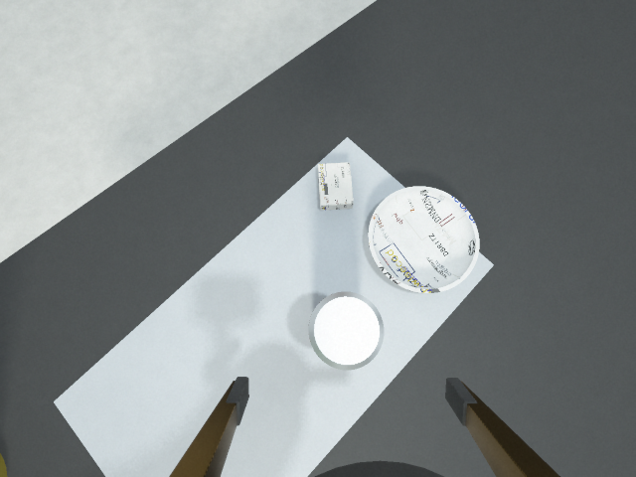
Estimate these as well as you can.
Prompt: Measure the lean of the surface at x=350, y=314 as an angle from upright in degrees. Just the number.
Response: 90

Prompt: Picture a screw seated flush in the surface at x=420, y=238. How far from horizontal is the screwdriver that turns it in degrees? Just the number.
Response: 90

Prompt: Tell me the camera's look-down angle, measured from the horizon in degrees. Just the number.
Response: 76

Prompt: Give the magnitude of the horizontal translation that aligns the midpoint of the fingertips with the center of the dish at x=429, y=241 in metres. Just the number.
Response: 0.16

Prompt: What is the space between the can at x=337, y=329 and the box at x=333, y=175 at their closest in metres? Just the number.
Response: 0.11

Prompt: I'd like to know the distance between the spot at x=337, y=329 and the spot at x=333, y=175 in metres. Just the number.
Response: 0.21

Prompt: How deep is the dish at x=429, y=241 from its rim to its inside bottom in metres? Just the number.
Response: 0.02

